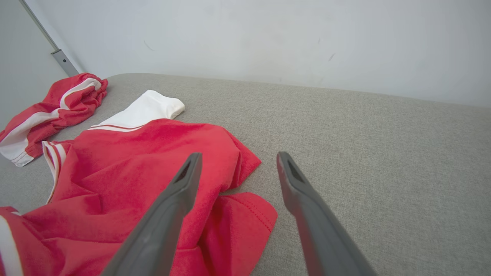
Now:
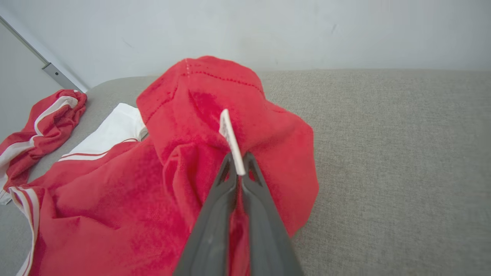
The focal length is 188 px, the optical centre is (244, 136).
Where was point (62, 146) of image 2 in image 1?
[86, 121]
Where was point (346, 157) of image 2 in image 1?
[339, 145]
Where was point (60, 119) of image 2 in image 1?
[86, 97]
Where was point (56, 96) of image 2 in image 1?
[80, 78]
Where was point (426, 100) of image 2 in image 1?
[396, 114]
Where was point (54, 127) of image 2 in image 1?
[80, 103]
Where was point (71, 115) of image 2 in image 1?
[95, 96]
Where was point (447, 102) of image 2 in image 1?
[410, 117]
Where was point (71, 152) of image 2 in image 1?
[101, 124]
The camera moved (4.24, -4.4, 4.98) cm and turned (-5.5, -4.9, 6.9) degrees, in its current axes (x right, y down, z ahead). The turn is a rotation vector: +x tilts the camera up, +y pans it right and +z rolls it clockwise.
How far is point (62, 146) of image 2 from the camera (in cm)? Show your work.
Match in image 1: (86, 121)
Lens distortion: too large to triangulate
Depth by eye ≈ 30.0 cm
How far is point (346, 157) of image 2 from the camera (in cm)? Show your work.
Match in image 1: (339, 145)
Lens distortion: small
With the camera's turn undone = (339, 145) rotated by (5.5, 4.9, -6.9) degrees = (360, 114)
Parallax in y = 114 - 157 = -43 px
Pixels from centre = 114 - 136 = -22 px
Depth = (focal length × move down - pixels from centre × move ahead) / parallax = (188 × (-4.4) - (-22) × 4.98) / (-43) = (-827.2 - (-109.56)) / (-43) = -717.64 / (-43) = 16.7 cm
